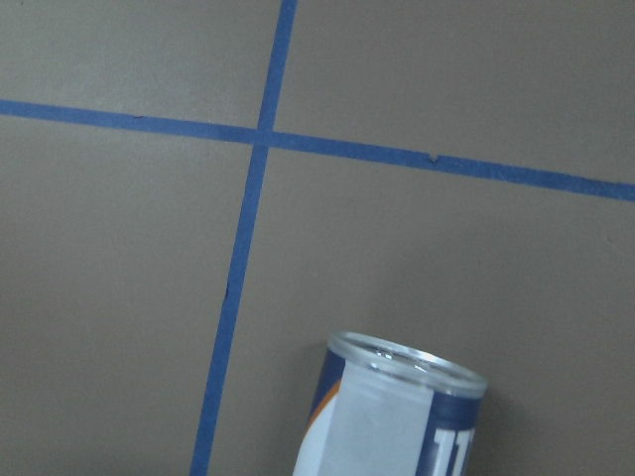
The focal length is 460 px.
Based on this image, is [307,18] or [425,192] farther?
[307,18]

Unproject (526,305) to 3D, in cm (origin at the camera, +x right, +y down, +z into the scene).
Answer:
(11.6, 3.7, 25.6)

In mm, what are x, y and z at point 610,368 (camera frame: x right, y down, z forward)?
(158, 69, 247)

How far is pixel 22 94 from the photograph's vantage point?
30.4 centimetres

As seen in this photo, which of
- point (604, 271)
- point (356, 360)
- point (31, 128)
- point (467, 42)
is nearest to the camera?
point (356, 360)

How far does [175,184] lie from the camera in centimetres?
28.5

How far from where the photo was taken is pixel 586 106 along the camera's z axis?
265 mm

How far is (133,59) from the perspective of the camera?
298 millimetres

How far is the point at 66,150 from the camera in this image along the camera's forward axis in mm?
295

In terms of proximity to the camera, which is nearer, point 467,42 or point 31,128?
point 467,42

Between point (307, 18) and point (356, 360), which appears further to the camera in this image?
point (307, 18)

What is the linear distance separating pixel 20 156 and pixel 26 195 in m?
0.027

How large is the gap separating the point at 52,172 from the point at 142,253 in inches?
3.24

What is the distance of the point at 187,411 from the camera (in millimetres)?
268

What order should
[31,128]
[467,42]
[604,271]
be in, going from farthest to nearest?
1. [31,128]
2. [467,42]
3. [604,271]

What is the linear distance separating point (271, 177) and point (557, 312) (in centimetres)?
18.0

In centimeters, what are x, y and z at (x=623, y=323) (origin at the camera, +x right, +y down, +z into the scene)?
(16.6, 4.6, 24.9)

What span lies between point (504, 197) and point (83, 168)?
0.847 ft

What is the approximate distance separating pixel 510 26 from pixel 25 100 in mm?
312

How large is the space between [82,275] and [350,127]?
188 mm

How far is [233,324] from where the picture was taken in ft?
0.890

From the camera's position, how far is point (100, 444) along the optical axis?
0.888 ft

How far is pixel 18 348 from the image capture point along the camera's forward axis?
0.928ft
